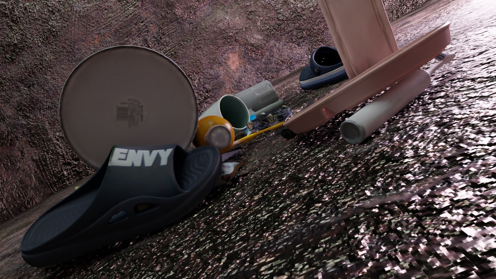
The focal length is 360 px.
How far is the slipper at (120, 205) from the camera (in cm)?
42.4
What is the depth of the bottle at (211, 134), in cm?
61.4
